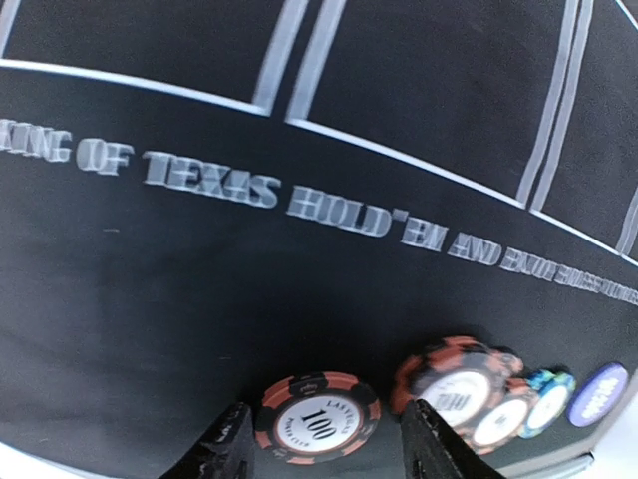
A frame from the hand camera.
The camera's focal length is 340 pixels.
Prompt: Could you estimate how far the purple disc seen at (596,394) is from the camera in centimetres? Reply in plain English.
Response: Looks like 14.3 cm.

Prompt: Estimate the distance from the camera to the surface at (500,450). I need it in centimetres. Reply in plain English.
Response: About 13.3 cm.

Prompt: The surface at (191,231) — depth in centimetres? Reply in plain English.
Response: Looks like 7.1 cm.

